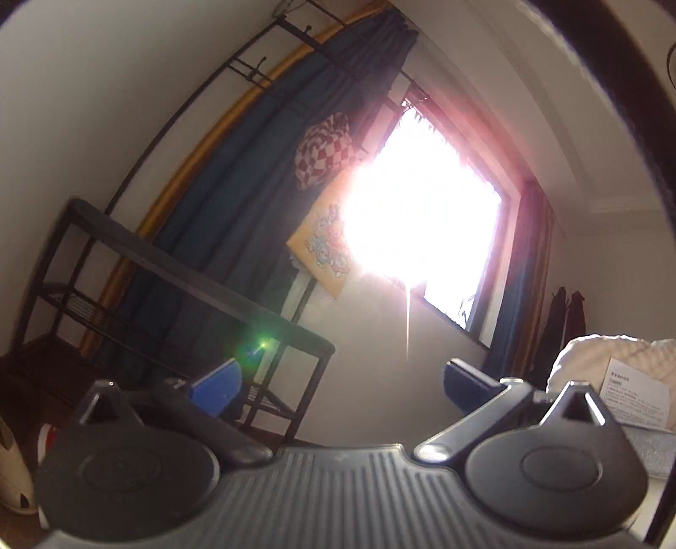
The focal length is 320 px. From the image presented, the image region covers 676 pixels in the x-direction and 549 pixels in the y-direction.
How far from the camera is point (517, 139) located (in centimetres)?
212.6

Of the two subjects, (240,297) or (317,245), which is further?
(317,245)

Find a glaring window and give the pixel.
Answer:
(427,220)

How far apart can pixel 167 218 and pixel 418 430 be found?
168.4 centimetres

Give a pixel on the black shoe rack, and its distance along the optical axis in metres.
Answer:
(198, 275), 0.672 metres

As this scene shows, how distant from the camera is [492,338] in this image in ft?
6.837

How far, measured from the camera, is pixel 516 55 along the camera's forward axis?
1.454m

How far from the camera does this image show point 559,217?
8.767 ft

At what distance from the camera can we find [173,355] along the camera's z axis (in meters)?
0.914

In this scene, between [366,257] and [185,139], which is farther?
[366,257]

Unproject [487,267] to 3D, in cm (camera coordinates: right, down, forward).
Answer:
(114.1, -15.2, 224.0)

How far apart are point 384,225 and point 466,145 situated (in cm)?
134.9

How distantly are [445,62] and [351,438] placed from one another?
8.508ft

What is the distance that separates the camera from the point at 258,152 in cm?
104.5

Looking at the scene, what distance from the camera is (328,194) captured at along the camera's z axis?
41.51 inches

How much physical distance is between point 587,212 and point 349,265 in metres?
2.812

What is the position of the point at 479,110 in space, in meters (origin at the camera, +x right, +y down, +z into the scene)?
(1.168, -1.482, 2.135)

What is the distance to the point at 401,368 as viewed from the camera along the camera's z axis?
5.175ft

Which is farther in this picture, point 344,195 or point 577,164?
point 577,164
